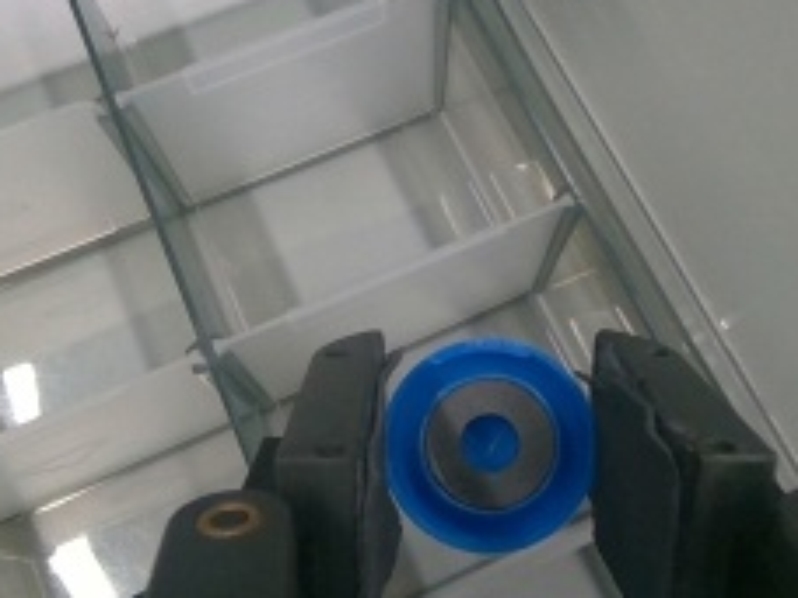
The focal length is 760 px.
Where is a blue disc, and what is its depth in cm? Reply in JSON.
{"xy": [519, 431], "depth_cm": 9.1}
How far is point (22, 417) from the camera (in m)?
0.154
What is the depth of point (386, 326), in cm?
14.0
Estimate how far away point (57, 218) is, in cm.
15.1
